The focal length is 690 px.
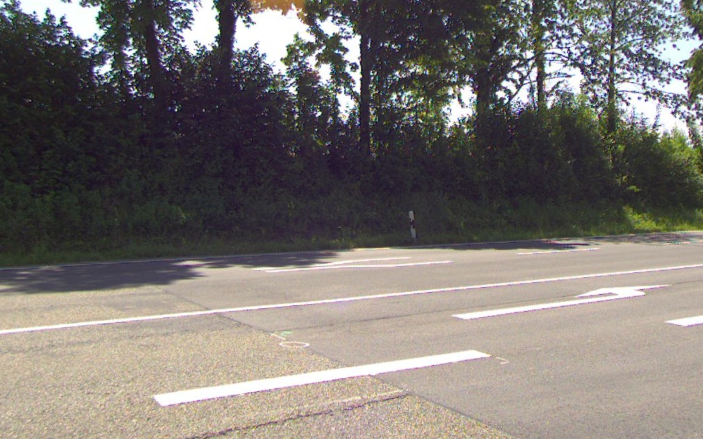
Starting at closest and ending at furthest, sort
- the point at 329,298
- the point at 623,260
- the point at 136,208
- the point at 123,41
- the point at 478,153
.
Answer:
the point at 329,298 → the point at 623,260 → the point at 136,208 → the point at 123,41 → the point at 478,153

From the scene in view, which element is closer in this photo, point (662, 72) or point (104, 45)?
point (104, 45)

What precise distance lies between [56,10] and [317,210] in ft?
30.9

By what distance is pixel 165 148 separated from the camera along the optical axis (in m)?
20.2

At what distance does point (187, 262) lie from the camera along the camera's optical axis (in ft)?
40.7

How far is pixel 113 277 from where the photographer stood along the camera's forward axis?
33.2 feet

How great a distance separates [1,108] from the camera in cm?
1740

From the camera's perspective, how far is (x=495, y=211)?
26.6 meters

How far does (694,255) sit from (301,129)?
13398 millimetres

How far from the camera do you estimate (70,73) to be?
18758 mm

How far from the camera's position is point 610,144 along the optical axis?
112ft

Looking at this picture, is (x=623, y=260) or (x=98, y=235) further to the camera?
(x=98, y=235)

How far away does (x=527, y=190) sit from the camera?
29.1 meters

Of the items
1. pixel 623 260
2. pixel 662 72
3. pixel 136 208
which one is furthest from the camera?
pixel 662 72

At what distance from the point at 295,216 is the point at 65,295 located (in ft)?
41.9

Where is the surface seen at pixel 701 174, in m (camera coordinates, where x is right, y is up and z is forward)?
(21.71, 2.71, 43.81)

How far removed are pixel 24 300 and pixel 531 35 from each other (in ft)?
98.2

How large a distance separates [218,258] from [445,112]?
56.5 feet

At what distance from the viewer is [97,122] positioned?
19.2 metres

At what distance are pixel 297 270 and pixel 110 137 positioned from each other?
11039mm

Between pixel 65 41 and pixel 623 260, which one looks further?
pixel 65 41

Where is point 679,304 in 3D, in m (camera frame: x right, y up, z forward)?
(4.02, -1.00, 8.74)

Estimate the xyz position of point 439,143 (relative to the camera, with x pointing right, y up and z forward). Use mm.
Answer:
(3334, 2793, 26454)
